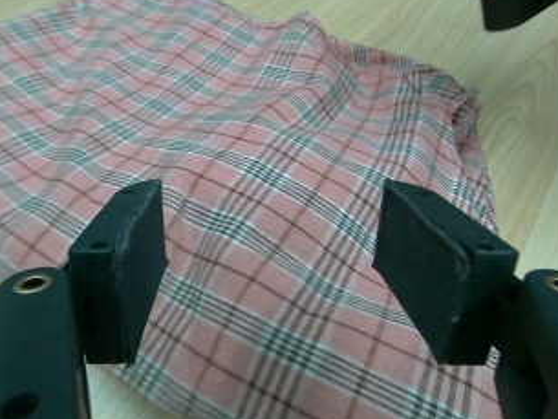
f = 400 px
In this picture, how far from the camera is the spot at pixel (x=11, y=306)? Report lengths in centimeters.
About 6.1 centimetres.
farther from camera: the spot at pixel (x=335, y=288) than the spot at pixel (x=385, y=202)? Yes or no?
Yes.
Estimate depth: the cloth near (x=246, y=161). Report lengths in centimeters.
About 18.4 centimetres.
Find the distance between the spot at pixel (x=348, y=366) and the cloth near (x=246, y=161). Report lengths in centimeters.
About 9.7 centimetres.
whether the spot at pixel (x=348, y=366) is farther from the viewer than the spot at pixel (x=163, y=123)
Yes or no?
No.
